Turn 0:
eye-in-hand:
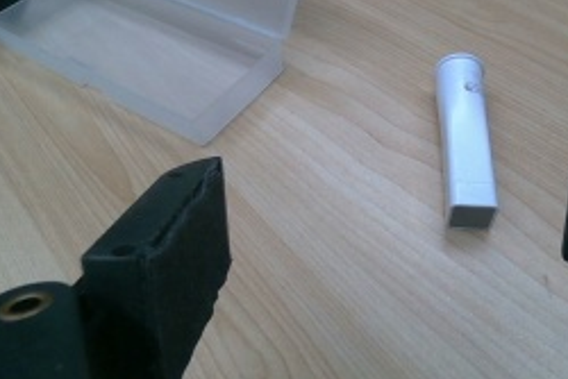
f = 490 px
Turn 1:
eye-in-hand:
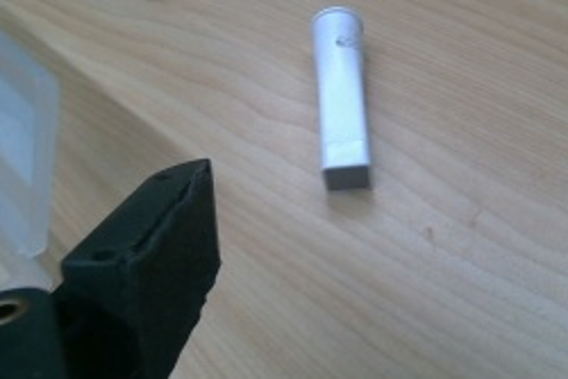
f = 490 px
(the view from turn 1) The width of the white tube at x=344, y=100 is 1.9 centimetres.
